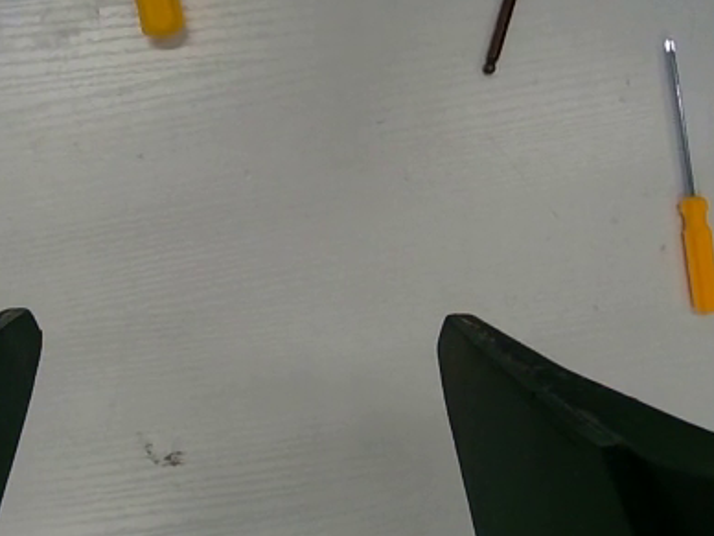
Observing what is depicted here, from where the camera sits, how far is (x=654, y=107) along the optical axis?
0.326m

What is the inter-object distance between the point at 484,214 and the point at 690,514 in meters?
0.255

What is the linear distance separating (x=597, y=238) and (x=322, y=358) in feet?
0.427

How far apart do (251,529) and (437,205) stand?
162mm

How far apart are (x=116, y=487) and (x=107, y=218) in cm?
11.6

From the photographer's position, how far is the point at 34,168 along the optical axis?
0.285 meters

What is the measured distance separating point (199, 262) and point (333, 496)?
118 millimetres

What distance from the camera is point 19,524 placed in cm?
29.7

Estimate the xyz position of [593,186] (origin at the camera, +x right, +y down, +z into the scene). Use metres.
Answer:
(0.101, -0.035, 0.325)

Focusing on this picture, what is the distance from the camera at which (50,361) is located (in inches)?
11.53

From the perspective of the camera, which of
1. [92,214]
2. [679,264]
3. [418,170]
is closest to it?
[92,214]

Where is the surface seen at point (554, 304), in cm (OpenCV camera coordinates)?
(8.5, 1.6, 32.7)

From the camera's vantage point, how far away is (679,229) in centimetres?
33.3

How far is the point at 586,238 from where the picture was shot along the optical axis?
1.071ft

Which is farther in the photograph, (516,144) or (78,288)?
(516,144)

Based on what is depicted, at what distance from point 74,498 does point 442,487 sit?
0.526 feet

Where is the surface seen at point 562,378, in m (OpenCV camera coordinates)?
(0.030, 0.016, 0.110)

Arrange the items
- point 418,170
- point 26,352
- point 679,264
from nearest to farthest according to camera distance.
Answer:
point 26,352 → point 418,170 → point 679,264

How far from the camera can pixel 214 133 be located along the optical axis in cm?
29.6

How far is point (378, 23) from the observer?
0.995 ft

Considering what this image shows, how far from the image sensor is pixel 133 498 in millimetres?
304

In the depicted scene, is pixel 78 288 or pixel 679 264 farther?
pixel 679 264
